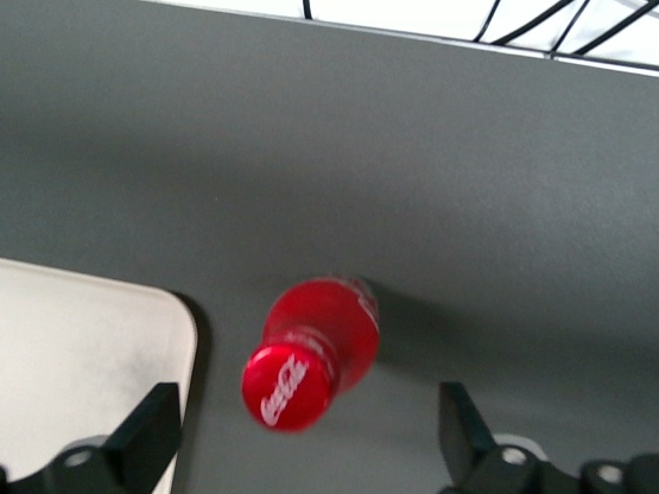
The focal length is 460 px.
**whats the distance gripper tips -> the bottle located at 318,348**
approximately 3 cm

